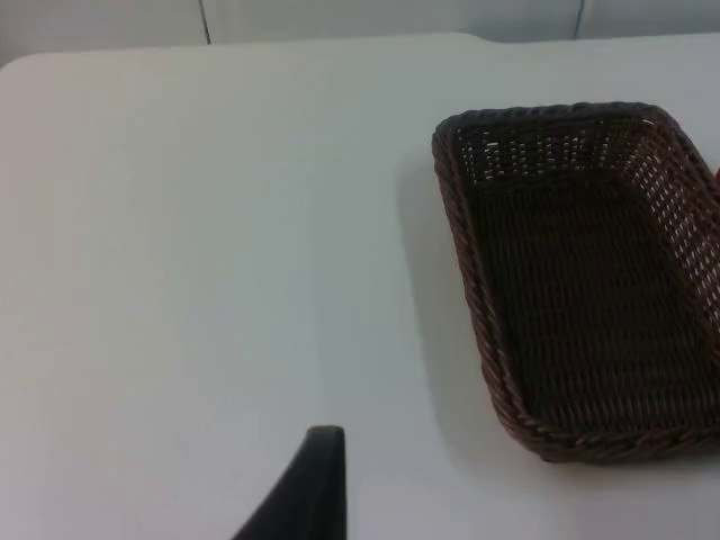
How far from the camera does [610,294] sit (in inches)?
19.66

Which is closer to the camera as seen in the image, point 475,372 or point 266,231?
point 475,372

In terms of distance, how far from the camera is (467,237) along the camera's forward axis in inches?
18.87

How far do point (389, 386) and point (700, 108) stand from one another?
17.03 inches

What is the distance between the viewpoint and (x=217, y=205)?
1.879 feet

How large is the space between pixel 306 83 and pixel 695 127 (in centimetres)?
37.0

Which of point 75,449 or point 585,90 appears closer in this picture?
point 75,449

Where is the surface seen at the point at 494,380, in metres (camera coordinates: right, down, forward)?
(0.075, 0.057, 0.401)

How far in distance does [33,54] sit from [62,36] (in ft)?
0.135

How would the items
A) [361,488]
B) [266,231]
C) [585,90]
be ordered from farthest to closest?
[585,90] → [266,231] → [361,488]

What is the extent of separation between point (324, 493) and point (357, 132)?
0.544m

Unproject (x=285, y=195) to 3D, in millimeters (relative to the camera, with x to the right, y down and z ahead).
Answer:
(-67, -74, 581)

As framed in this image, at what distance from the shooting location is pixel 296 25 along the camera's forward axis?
0.730 metres

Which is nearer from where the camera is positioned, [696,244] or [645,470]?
[645,470]

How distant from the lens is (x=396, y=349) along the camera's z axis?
0.477 meters

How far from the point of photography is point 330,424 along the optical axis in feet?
1.440

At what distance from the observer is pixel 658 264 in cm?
51.9

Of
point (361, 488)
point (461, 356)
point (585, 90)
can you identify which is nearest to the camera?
point (361, 488)

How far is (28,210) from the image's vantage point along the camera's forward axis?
569 millimetres

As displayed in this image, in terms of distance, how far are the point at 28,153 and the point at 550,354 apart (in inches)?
18.83

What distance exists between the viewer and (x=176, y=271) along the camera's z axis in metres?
0.525

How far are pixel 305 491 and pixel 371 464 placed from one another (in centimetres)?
31.0

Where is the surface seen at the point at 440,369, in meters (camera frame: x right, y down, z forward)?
(0.051, 0.059, 0.466)
